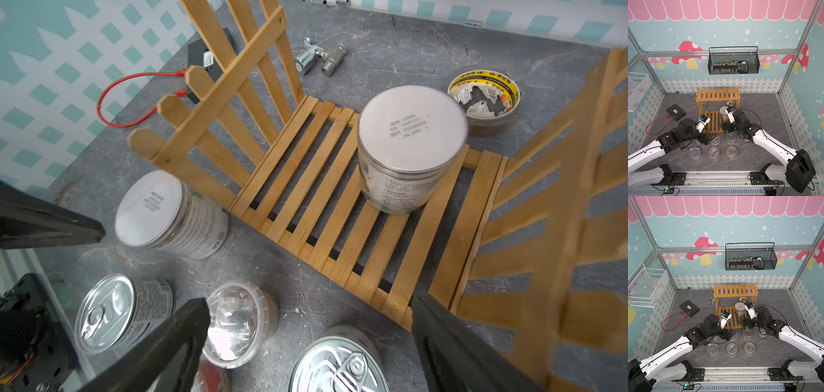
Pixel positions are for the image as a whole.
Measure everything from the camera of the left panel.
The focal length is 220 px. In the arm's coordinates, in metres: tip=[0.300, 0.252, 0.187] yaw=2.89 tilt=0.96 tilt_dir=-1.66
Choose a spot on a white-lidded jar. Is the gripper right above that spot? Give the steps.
White-lidded jar: at (408, 135)
Going straight down, the gripper lands at: (344, 312)
Offset right in the image ≈ 0.071 m
Offset up in the image ≈ 0.124 m
Image right, in the arm's axes = (cos(yaw), sin(yaw)) = (cos(2.89), sin(2.89)) = (-0.969, 0.249)
Image up, in the arm's axes = (-sin(yaw), cos(yaw)) = (-0.249, -0.969)
Move = offset right × image right + offset up × image up = 0.071 × (-0.969, 0.249) + 0.124 × (-0.249, -0.969) = (-0.100, -0.102) m
Goal = tip + move = (0.300, 0.252) + (-0.100, -0.102) = (0.200, 0.150) m
Length of the move = √((-0.100)² + (-0.102)²) = 0.143 m
Lined up (within 0.02 m)? 0.143 ≥ 0.02, so no
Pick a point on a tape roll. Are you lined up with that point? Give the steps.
Tape roll: at (484, 95)
Going straight down, the gripper lands at: (344, 312)
Offset right in the image ≈ 0.210 m
Offset up in the image ≈ 0.251 m
Image right, in the arm's axes = (cos(yaw), sin(yaw)) = (cos(2.89), sin(2.89)) = (-0.969, 0.249)
Image up, in the arm's axes = (-sin(yaw), cos(yaw)) = (-0.249, -0.969)
Move = offset right × image right + offset up × image up = 0.210 × (-0.969, 0.249) + 0.251 × (-0.249, -0.969) = (-0.266, -0.191) m
Goal = tip + move = (0.300, 0.252) + (-0.266, -0.191) = (0.034, 0.061) m
Length of the move = √((-0.266)² + (-0.191)²) = 0.327 m
Lined up (within 0.02 m)? 0.327 ≥ 0.02, so no
